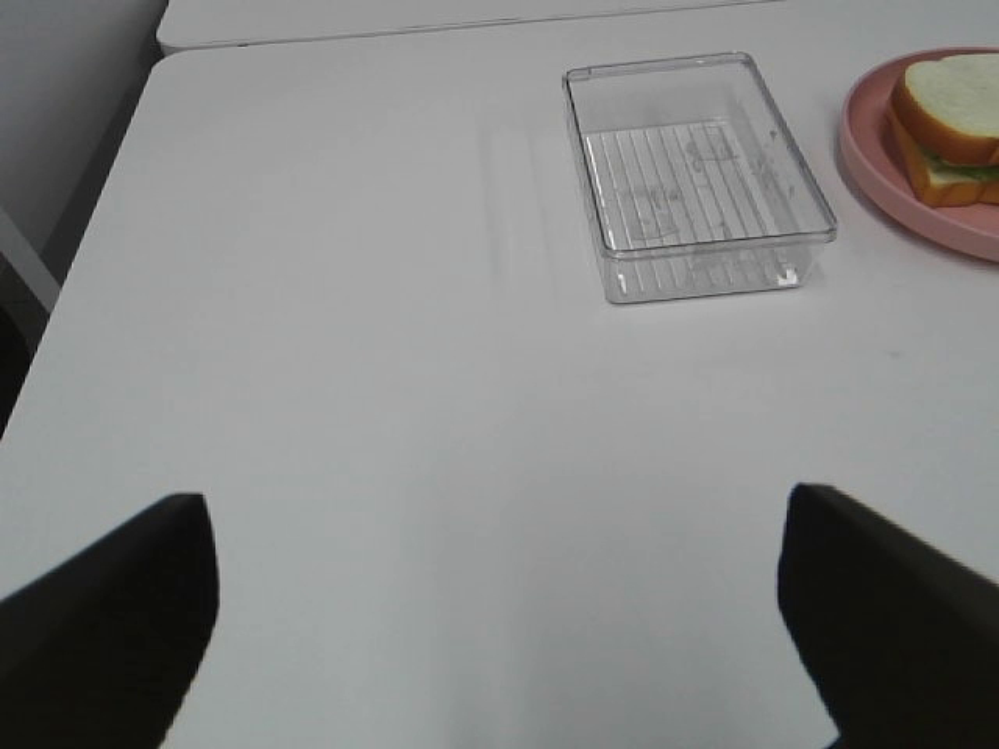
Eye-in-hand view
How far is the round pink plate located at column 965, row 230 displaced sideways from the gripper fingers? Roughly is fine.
right: 0.28 m
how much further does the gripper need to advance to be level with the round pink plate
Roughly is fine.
0.35 m
